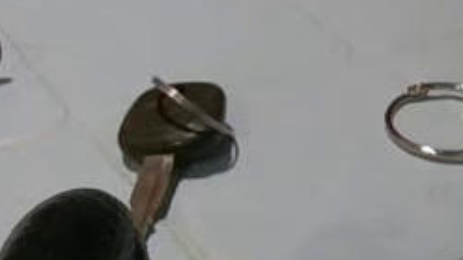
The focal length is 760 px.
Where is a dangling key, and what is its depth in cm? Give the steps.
Location: (168, 139)
Edges: (128, 163), (234, 145)
Apparent size = sqrt((234 - 128)^2 + (163 - 145)^2) = 108 px
Actual size: about 3.3 cm
Depth = focal length * actual size / apparent size = 760 * 3.3 / 108 = 23.2 cm
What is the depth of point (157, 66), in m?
0.283
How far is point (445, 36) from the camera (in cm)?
31.0
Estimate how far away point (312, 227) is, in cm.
21.9
